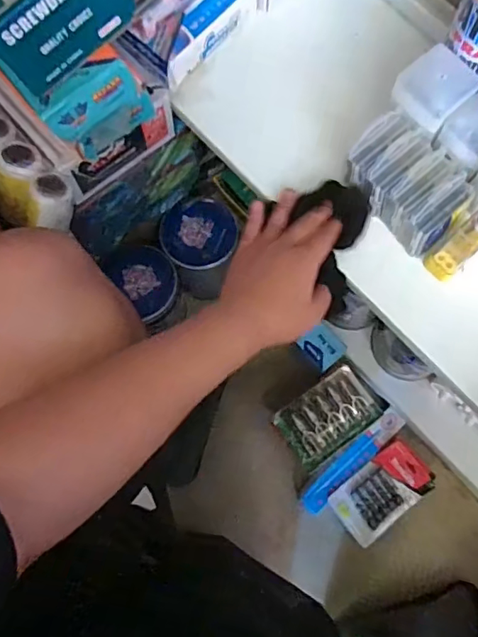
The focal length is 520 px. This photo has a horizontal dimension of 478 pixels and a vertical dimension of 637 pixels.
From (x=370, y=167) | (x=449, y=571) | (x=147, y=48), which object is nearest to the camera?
(x=370, y=167)

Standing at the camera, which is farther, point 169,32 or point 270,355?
point 270,355

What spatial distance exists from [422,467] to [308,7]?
661 millimetres

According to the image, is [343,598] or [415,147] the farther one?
[343,598]

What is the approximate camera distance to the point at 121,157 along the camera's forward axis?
1.946 feet

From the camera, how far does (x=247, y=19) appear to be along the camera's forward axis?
0.59 metres

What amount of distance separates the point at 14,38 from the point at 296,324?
0.33 meters

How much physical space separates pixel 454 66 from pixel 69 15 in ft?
1.14

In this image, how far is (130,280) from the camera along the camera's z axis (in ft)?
2.41

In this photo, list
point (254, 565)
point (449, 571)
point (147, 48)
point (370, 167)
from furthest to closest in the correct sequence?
point (449, 571) → point (147, 48) → point (370, 167) → point (254, 565)

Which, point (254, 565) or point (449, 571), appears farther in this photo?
point (449, 571)

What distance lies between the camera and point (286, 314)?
46.9 centimetres

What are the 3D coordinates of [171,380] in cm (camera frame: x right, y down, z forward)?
(-5.2, 4.7, 40.9)

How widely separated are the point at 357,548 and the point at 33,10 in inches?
30.52

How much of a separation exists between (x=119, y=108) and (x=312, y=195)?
207 millimetres

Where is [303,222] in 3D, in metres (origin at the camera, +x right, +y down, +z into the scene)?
(0.065, -0.095, 0.514)

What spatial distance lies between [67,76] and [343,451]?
0.63 meters

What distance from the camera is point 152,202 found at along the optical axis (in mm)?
693

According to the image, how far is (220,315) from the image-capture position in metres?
0.46

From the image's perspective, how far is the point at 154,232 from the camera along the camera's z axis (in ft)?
2.46

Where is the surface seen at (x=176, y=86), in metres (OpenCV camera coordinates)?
(-0.069, -0.261, 0.580)

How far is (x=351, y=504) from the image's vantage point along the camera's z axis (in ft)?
2.63

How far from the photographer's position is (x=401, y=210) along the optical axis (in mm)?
493
